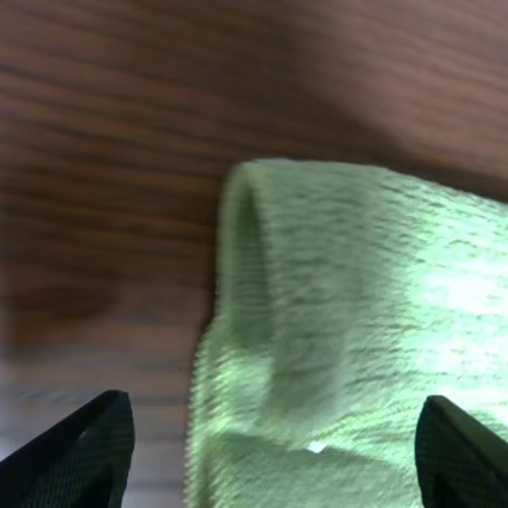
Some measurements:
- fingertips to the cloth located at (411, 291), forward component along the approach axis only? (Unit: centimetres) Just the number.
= 5.0
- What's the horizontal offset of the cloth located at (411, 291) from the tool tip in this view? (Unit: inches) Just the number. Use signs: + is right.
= +1.7
